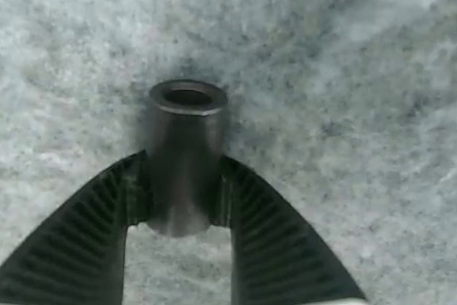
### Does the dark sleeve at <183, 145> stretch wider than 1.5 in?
nope

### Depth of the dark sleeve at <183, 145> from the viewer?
~4.0 in

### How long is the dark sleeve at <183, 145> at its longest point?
~1.5 in

